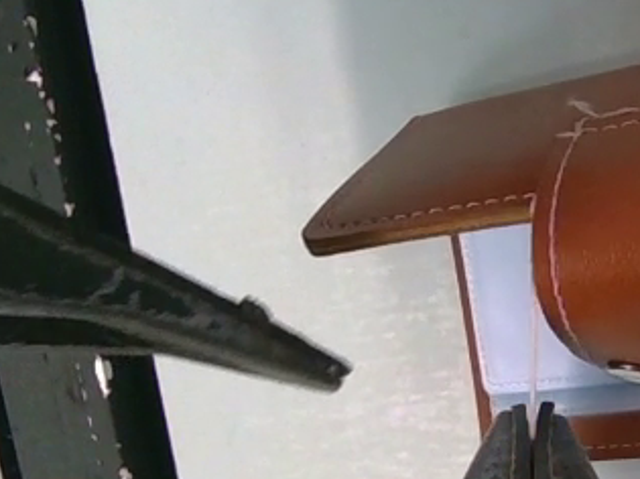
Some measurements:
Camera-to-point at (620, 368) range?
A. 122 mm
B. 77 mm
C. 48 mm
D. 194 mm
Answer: A. 122 mm
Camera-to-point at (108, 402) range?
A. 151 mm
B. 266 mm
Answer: B. 266 mm
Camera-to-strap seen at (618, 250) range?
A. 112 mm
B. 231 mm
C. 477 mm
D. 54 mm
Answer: A. 112 mm
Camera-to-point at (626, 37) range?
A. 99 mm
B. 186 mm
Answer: B. 186 mm
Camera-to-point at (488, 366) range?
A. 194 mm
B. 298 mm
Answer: A. 194 mm
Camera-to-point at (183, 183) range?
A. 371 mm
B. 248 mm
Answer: B. 248 mm
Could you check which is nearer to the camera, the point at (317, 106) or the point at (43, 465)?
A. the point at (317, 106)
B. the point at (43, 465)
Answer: A. the point at (317, 106)
